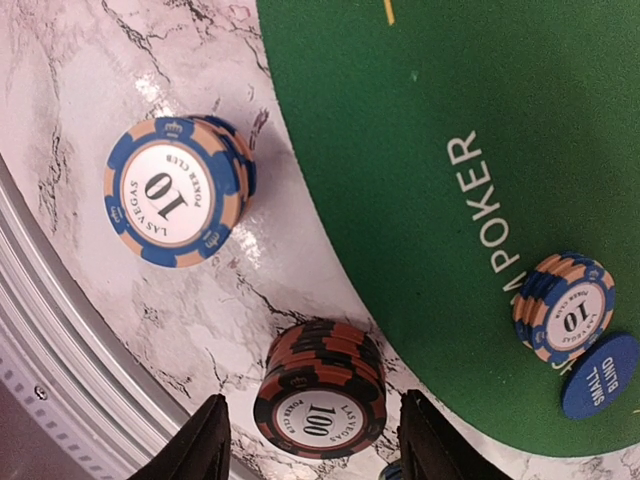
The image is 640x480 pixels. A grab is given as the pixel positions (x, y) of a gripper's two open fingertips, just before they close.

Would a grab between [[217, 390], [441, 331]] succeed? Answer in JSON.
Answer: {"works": true}

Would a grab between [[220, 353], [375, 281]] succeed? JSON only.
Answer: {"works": false, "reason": "slips"}

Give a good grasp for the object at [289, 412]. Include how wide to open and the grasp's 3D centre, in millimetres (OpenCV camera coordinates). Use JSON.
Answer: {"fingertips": [[237, 365], [412, 378]], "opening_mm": 61, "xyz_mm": [4, 47, 112]}

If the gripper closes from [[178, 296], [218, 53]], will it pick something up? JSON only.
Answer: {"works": true}

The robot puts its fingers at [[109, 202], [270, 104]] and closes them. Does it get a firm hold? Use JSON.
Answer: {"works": true}

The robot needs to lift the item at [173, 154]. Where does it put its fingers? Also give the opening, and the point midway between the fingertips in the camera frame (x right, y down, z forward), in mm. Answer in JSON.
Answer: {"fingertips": [[161, 89], [225, 277]], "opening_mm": 62, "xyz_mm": [-36, -16, 98]}

